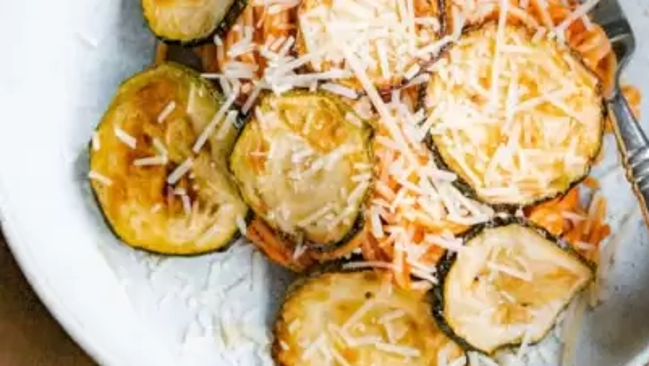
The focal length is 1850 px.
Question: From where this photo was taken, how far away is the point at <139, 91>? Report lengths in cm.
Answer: That's 55.1 centimeters.

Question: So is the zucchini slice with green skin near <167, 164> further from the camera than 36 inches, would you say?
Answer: No

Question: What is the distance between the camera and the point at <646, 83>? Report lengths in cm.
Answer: Approximately 56.0 centimeters.

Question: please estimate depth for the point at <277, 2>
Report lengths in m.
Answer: 0.546 meters.

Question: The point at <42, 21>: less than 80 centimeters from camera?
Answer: Yes

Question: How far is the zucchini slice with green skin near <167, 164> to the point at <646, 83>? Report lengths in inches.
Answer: About 5.7 inches apart.

